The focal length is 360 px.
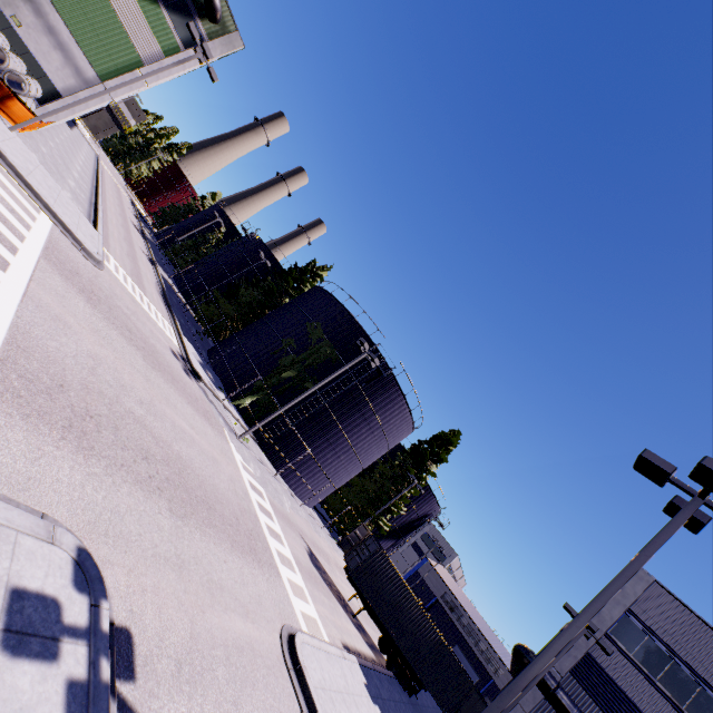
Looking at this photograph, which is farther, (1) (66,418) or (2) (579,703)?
(2) (579,703)

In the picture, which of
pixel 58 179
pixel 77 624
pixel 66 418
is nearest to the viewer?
pixel 77 624

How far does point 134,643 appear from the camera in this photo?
566 centimetres

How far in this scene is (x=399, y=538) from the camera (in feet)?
148

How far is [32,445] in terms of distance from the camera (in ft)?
20.5

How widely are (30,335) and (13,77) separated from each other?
68.0 feet

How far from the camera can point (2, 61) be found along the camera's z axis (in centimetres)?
2005

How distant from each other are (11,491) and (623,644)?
87.7 ft

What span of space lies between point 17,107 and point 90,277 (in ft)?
33.2

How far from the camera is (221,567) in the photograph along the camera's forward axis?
9938mm

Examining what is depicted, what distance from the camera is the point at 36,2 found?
806 inches

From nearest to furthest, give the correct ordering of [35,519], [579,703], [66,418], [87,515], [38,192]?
[35,519] < [87,515] < [66,418] < [38,192] < [579,703]

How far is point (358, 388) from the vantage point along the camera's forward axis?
2950 cm

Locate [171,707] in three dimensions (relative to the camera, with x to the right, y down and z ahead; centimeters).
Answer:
(-289, 548, 556)

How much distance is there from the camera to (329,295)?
32719mm

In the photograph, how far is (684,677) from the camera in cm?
1731

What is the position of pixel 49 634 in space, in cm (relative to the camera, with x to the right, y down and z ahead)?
(-366, 331, 425)

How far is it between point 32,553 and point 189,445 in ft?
30.6

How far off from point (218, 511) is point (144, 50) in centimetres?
2953

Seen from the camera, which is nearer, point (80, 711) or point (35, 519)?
point (80, 711)

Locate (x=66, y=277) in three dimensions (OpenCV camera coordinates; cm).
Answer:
(-1016, -275, 1248)

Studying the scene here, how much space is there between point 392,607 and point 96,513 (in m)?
20.4
